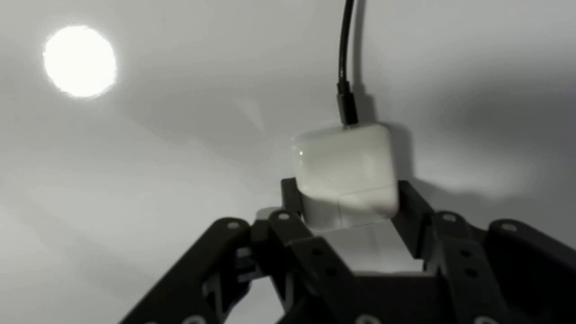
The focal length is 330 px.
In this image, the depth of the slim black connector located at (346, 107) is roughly 0.162 m.
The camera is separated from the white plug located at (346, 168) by 0.151 m.
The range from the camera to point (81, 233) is 0.184 m.
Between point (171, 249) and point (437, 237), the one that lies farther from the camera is point (171, 249).
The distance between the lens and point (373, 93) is 0.167 m.
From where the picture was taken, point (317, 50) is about 0.163 m away.
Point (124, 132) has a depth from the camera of 0.172 m.
